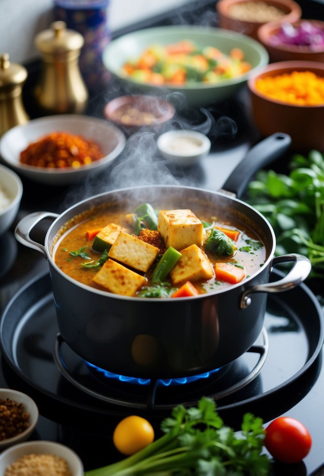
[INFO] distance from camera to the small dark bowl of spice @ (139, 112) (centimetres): 120.9
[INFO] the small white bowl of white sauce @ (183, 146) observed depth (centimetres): 115.2
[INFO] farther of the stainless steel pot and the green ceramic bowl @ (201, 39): green ceramic bowl
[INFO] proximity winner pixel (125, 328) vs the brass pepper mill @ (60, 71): pixel (125, 328)
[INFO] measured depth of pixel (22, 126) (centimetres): 115.6
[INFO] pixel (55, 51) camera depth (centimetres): 116.5
